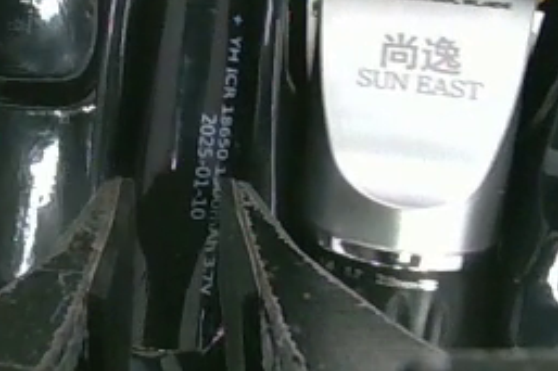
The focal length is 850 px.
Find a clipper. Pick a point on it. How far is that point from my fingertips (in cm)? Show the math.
Where the fingertips would meet: at (178, 200), depth ≈ 14.9 cm
Clipper: at (426, 20), depth ≈ 15.2 cm
Ahead = object depth − fingertip depth = 15.2 − 14.9 = 0.3 cm
Right of the fingertips ≈ 4.4 cm
Down from the fingertips ≈ -3.2 cm
Total distance = √(ahead² + right² + down²) = √(0.3² + 4.4² + (-3.2)²) = 5.4 cm
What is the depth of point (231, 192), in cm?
13.9
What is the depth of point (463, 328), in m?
0.151
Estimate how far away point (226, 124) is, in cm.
15.1
